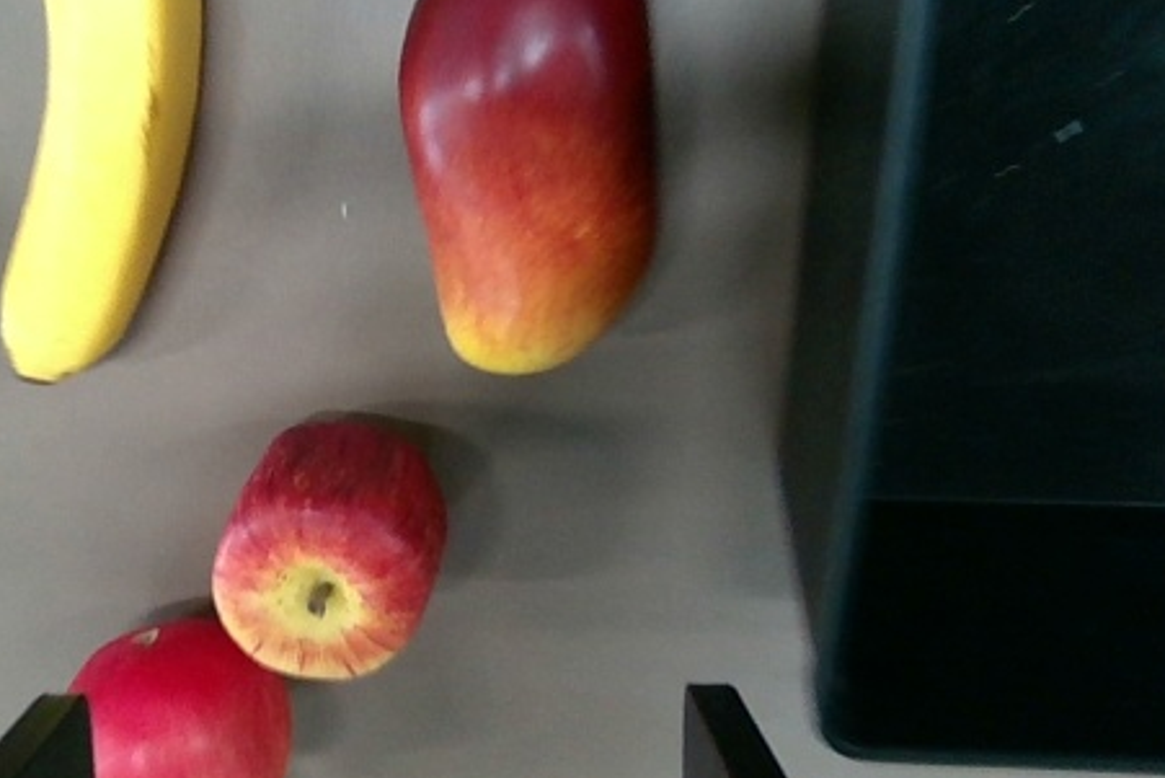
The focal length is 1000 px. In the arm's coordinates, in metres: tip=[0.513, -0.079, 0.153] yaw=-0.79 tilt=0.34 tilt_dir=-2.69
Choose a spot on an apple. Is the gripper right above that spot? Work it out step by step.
Apple: at (326, 544)
Where the gripper would land: (479, 329)
Gap right in the image ≈ -0.037 m
Gap up in the image ≈ -0.039 m
Image right, in the arm's axes = (cos(yaw), sin(yaw)) = (cos(-0.79), sin(-0.79)) = (0.704, -0.710)
Image up, in the arm's axes = (-sin(yaw), cos(yaw)) = (0.710, 0.704)
Move = gap right * image right + gap up * image up = -0.037 * (0.704, -0.710) + (-0.039) * (0.710, 0.704) = (-0.054, -0.001) m
Goal = tip + move = (0.513, -0.079) + (-0.054, -0.001) = (0.459, -0.080) m
Length of the move = sqrt((-0.054)^2 + (-0.001)^2) = 0.054 m
Lined up (within 0.02 m)? 0.054 >= 0.02, so no
